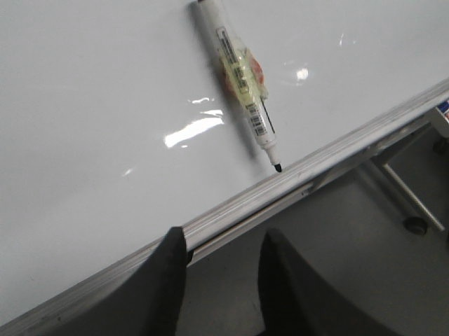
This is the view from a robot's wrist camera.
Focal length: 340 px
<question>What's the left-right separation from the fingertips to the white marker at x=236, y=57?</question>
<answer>0.9 centimetres right.</answer>
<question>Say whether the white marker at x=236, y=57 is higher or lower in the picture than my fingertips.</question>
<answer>The white marker at x=236, y=57 is higher in the picture.</answer>
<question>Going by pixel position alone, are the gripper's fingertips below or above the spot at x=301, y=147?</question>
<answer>In the picture, the gripper's fingertips are below the spot at x=301, y=147.</answer>
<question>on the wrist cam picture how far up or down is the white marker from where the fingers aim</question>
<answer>Around 5.2 centimetres up, I think.</answer>
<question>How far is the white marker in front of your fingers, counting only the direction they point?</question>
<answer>Approx. 13.5 centimetres.</answer>
